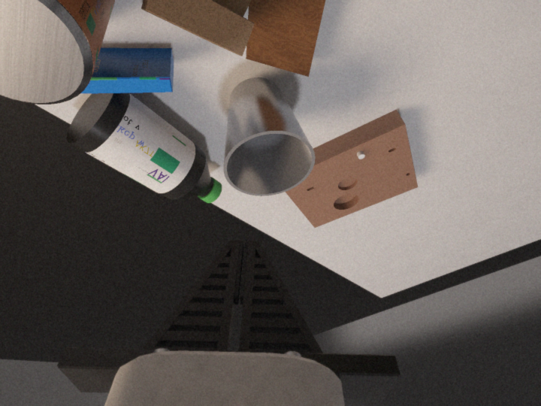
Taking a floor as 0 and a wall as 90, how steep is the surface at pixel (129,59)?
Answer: Approx. 90°
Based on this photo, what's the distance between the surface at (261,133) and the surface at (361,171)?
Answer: Approx. 210 mm
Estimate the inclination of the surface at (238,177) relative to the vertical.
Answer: Approx. 8°
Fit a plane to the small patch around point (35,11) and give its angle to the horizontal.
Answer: Approx. 0°
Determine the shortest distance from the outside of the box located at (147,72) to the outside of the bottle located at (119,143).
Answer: Approx. 5 mm
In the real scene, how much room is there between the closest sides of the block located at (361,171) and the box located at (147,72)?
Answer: Approx. 183 mm
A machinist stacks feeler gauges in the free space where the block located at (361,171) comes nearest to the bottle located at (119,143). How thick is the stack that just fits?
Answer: Approx. 71 mm
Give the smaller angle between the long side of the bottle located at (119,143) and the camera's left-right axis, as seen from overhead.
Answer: Approx. 56°
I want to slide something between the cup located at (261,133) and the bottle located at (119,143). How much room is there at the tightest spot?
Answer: Approx. 40 mm
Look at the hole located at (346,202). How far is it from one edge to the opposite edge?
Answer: Approx. 38 mm
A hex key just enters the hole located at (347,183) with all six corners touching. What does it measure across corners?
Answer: Approx. 27 mm
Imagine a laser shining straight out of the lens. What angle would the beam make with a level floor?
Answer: Approx. 36°
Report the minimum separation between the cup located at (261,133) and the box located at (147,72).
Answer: Approx. 55 mm
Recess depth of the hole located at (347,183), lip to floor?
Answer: Approx. 6 mm
